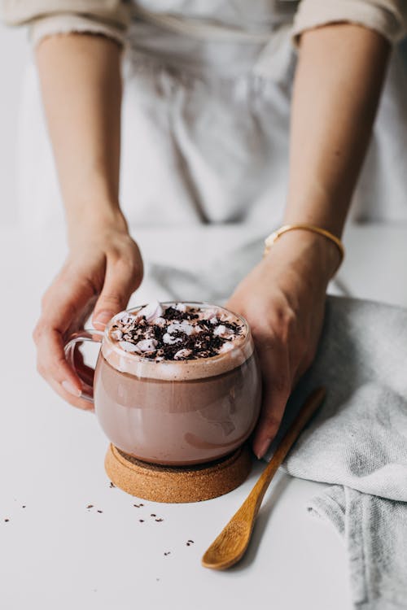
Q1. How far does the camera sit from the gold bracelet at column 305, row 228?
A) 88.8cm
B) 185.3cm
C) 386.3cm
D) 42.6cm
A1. A)

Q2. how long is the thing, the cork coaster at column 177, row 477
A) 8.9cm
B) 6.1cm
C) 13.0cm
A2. A)

